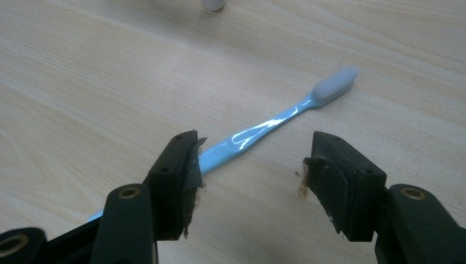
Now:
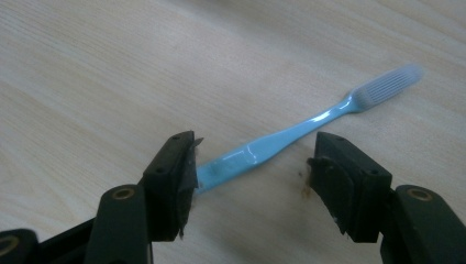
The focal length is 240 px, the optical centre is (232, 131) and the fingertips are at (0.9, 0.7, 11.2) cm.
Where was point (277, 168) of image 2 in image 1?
[256, 156]
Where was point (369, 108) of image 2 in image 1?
[326, 103]
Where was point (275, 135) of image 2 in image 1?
[252, 130]
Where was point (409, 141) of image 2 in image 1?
[361, 127]
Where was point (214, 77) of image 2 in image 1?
[205, 89]
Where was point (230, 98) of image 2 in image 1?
[217, 104]
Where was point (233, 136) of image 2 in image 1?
[220, 133]
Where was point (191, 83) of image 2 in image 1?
[187, 95]
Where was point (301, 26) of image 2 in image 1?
[269, 48]
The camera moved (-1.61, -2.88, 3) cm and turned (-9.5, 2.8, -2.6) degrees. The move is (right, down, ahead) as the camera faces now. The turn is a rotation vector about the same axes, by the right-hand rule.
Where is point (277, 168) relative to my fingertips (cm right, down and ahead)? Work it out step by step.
Match in image 1: (256, 156)
Lens distortion: small
With the camera's turn undone = (256, 156) rotated by (9.5, -2.8, 2.6) degrees = (244, 117)
Disparity in y = 117 − 168 = -51 px
Pixels from centre = 117 − 131 = -14 px
Depth = (focal length × move down − pixels from centre × move ahead) ÷ disparity = (240 × (-2.88) − (-14) × 3) ÷ (-51) = (-691.2 − (-42)) ÷ (-51) = -649.2 ÷ (-51) = 12.7 cm
Right of the camera = (x − centre x) × depth ÷ focal length = (277 − 232) × 12.7 ÷ 240 = 2.4 cm
Down from the camera = (y − centre y) × depth ÷ focal length = (168 − 131) × 12.7 ÷ 240 = 2.0 cm
Offset = (right, down, depth) − fingertips = (2.4, 2.0, 12.7) − (0.9, 0.7, 11.2) = (1.5, 1.3, 1.5) cm
Is that point where the fingertips would close? maybe
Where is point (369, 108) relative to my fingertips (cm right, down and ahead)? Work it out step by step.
Match in image 1: (326, 103)
Lens distortion: small
With the camera's turn undone = (326, 103) rotated by (9.5, -2.8, 2.6) degrees = (318, 67)
Disparity in x = 318 − 369 = -51 px
Pixels from centre = 318 − 232 = 86 px
Depth = (focal length × move right − pixels from centre × move ahead) ÷ disparity = (240 × (-1.61) − 86 × 3) ÷ (-51) = (-386.4 − 258) ÷ (-51) = -644.4 ÷ (-51) = 12.6 cm
Right of the camera = (x − centre x) × depth ÷ focal length = (369 − 232) × 12.6 ÷ 240 = 7.2 cm
Down from the camera = (y − centre y) × depth ÷ focal length = (108 − 131) × 12.6 ÷ 240 = -1.2 cm
Offset = (right, down, depth) − fingertips = (7.2, -1.2, 12.6) − (0.9, 0.7, 11.2) = (6.3, -1.9, 1.4) cm
Is that point where the fingertips would close? no
